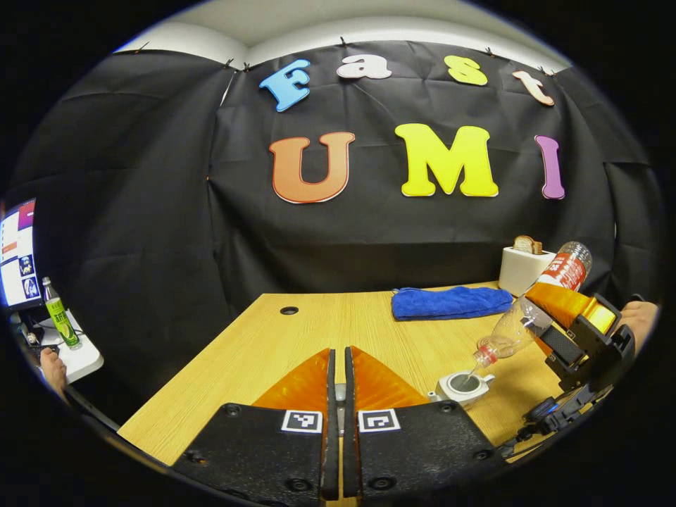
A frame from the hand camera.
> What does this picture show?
It shows your gripper over a wooden table while a clear plastic bottle is held tilted over a small open pot by another gripper.
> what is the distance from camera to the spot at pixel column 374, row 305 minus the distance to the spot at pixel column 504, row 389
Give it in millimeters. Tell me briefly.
By about 404 mm.
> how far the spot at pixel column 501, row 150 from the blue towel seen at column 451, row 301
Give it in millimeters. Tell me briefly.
Close to 608 mm.
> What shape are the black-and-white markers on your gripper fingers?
They are square.
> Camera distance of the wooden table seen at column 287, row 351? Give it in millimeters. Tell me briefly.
383 mm, roughly.
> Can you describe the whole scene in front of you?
You are facing a wooden table backed by black cloth, with colourful letters spelling 'Fast UMI' on it. On the table are a folded blue cloth, a white toaster with bread in it and a small open pot, with a bottle tipped over the pot by a second gripper on the right. On the left, a green bottle stands on a white surface near a lit screen.
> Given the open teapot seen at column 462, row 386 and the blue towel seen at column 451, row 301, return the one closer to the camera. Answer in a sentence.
It's the open teapot.
